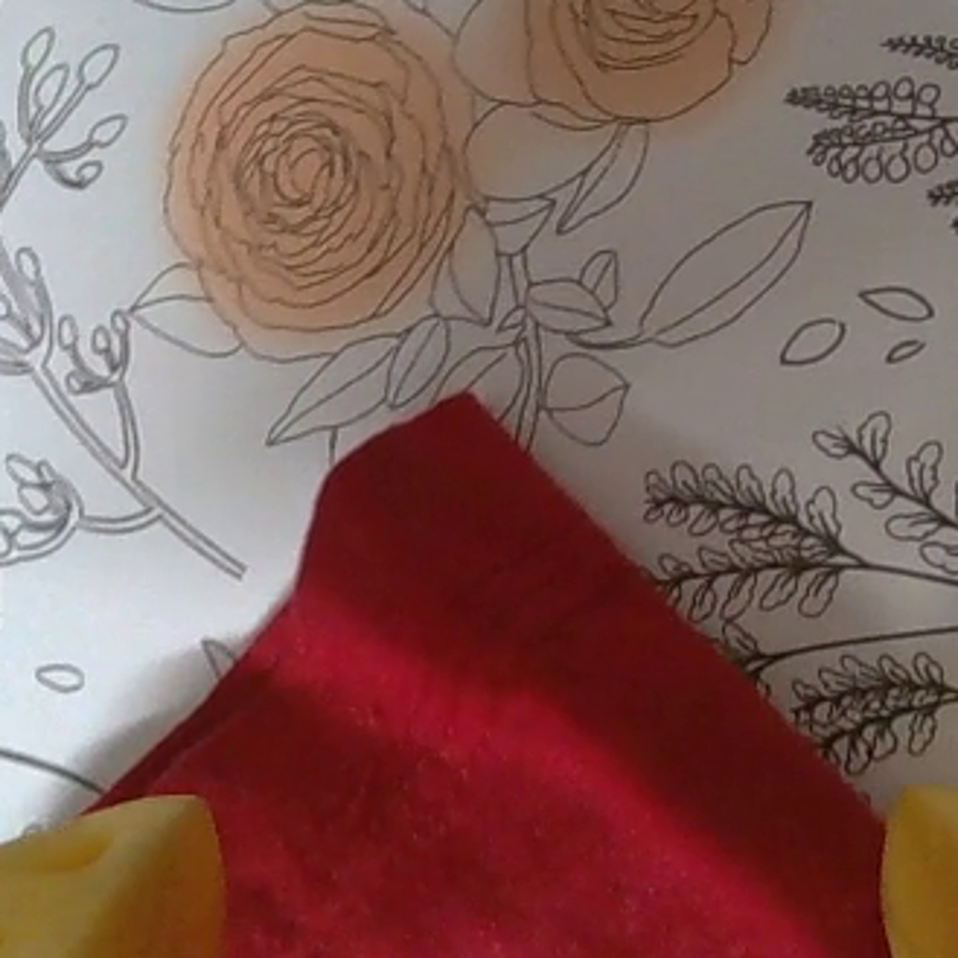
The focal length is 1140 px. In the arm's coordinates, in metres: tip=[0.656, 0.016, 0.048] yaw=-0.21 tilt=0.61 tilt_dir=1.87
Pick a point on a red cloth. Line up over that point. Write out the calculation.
Red cloth: at (545, 869)
Where the gripper would land: (612, 788)
Error right in the image ≈ -0.007 m
Error up in the image ≈ -0.009 m
Image right, in the arm's axes = (cos(yaw), sin(yaw)) = (cos(-0.21), sin(-0.21)) = (0.978, -0.208)
Image up, in the arm's axes = (-sin(yaw), cos(yaw)) = (0.208, 0.978)
Move = error right × image right + error up × image up = -0.007 × (0.978, -0.208) + (-0.009) × (0.208, 0.978) = (-0.009, -0.007) m
New position = tip + move = (0.656, 0.016) + (-0.009, -0.007) = (0.647, 0.009) m
Length of the move = √((-0.009)² + (-0.007)²) = 0.011 m
Lined up to begin with (within 0.02 m)? 0.011 < 0.02, so yes
